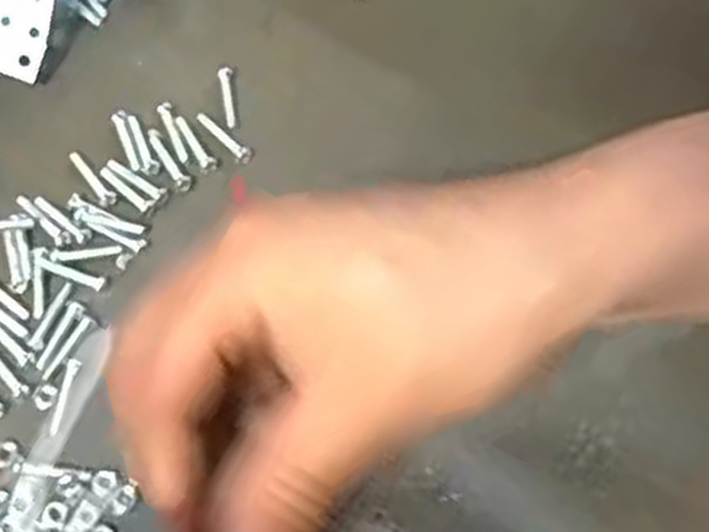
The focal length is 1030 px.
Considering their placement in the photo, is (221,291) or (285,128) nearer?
(221,291)

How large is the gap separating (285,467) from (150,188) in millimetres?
131

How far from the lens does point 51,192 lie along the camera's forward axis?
12.53 inches

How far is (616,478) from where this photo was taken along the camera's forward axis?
31.4 cm

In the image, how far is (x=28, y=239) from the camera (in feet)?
1.015

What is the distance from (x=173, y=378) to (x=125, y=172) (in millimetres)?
118

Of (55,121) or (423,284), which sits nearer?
(423,284)

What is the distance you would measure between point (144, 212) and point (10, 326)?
55 mm

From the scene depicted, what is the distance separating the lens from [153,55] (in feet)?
1.133

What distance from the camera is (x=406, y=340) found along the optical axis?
223 mm

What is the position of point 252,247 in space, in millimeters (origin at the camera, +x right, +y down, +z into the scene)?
(-23, -4, 225)

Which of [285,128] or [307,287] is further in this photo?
[285,128]

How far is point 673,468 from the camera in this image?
0.321 metres

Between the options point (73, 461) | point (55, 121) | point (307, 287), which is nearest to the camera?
point (307, 287)

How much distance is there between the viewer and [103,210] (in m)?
0.318

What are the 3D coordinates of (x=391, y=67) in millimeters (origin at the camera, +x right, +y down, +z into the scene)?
(12, -68, 356)

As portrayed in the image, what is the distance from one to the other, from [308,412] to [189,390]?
0.026 metres

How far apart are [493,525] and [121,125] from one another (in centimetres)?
16.7

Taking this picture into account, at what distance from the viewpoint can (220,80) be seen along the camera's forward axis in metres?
0.341

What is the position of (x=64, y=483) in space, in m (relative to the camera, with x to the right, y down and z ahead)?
(-0.082, 0.061, 0.285)

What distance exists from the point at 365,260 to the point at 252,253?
0.024 m

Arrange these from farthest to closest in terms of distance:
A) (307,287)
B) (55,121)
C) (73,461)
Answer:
(55,121), (73,461), (307,287)

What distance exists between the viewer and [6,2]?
32.4 cm
